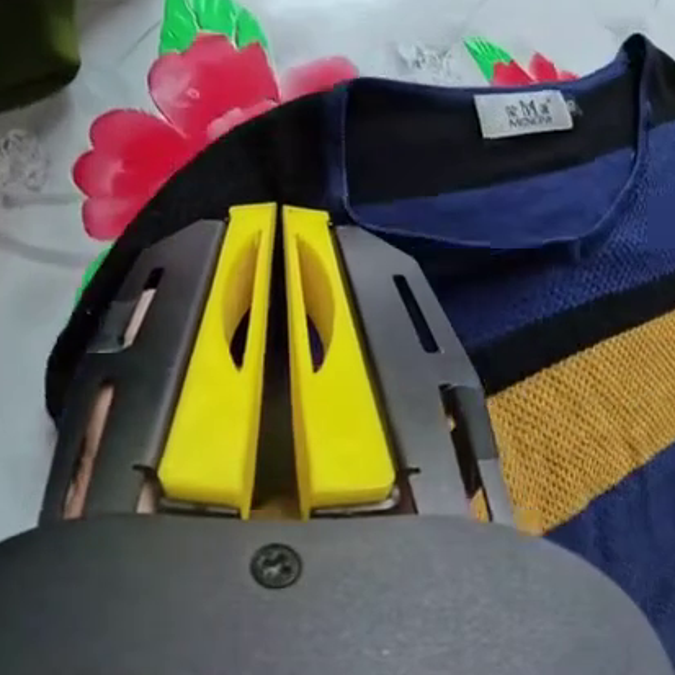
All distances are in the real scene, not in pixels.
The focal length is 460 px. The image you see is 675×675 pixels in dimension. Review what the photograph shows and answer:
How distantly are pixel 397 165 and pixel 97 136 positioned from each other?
141 millimetres

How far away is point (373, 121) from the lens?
199 mm

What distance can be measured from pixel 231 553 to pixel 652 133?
33.9cm

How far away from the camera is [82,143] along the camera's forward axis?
0.168m

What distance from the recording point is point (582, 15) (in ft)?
0.822

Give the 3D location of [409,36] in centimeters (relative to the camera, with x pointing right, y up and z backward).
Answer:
(4.3, 15.9, -21.1)

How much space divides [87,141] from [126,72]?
38 millimetres

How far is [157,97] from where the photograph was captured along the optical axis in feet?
0.577

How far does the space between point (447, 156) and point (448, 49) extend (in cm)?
7.2

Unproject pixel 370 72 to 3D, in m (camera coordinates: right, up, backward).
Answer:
(0.019, 0.131, -0.205)

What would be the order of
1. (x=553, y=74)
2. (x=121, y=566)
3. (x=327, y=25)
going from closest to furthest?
1. (x=121, y=566)
2. (x=327, y=25)
3. (x=553, y=74)

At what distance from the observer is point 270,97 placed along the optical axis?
0.628 feet

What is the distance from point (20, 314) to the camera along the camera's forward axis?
167 millimetres

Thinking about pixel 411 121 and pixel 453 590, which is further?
pixel 411 121

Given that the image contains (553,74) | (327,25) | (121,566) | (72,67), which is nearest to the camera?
(121,566)

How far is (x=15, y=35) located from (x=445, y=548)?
8.91 inches

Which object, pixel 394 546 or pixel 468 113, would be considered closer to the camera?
pixel 394 546

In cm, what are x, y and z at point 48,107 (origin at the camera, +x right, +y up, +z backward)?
(-13.1, 9.7, -16.1)

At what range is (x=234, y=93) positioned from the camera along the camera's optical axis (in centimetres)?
18.6

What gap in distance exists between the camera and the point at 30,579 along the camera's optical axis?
0.049 meters

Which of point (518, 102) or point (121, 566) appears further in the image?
point (518, 102)

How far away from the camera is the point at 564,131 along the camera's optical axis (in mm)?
231

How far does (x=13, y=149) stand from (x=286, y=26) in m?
0.147
